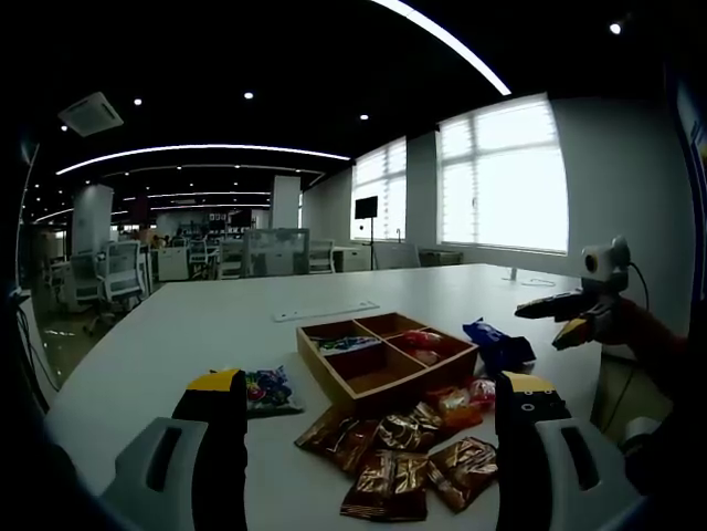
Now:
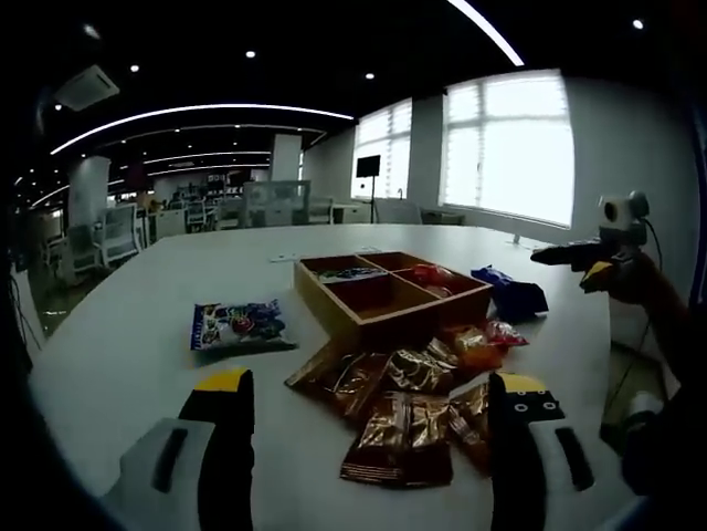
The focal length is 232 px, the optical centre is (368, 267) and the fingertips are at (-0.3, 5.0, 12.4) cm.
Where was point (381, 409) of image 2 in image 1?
[371, 465]
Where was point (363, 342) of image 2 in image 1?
[358, 412]
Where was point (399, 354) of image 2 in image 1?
[388, 419]
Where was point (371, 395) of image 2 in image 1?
[365, 453]
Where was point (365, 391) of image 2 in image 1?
[359, 450]
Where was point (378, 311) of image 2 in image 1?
[372, 380]
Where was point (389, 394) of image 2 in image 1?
[379, 452]
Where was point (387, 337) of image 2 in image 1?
[378, 406]
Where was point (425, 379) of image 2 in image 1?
[409, 440]
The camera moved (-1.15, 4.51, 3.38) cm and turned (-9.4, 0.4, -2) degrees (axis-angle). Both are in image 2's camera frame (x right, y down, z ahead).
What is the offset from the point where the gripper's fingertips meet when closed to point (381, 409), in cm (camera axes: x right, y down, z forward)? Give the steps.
Match in image 1: (371, 465)
Lens distortion: too large to triangulate
Depth ~ 12.8 cm
Right of the camera ~ 0.8 cm
Down from the camera ~ 9.1 cm
From the fingertips = (right, down, depth) - fingertips = (0.8, 9.1, 12.8) - (-0.3, 5.0, 12.4) = (1.1, 4.1, 0.4) cm
Between the fingers? no
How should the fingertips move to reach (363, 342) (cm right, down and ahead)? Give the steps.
Match in image 1: (358, 412)
Lens distortion: too large to triangulate
Depth ~ 18.0 cm
Right of the camera ~ -0.3 cm
Down from the camera ~ 6.0 cm
From the fingertips = (right, down, depth) - fingertips = (-0.3, 6.0, 18.0) - (-0.3, 5.0, 12.4) = (0.0, 1.0, 5.6) cm
Between the fingers? no
